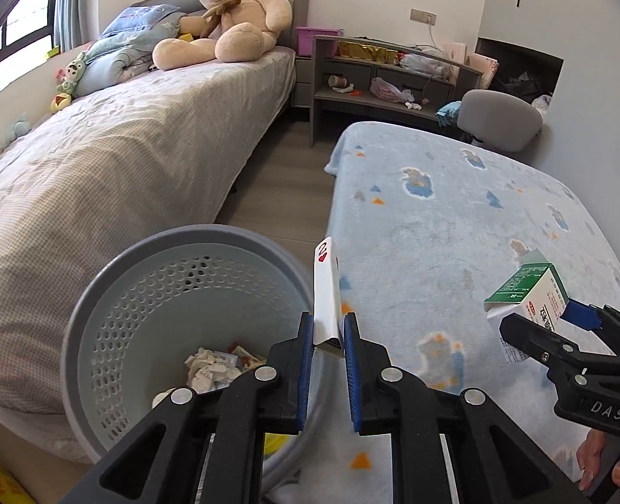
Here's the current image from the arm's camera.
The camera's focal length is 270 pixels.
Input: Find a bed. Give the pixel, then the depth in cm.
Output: (106, 172), 36.3 centimeters
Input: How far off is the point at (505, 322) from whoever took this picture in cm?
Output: About 12.5 centimeters
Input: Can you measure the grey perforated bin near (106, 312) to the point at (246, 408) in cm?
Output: About 26.8 centimeters
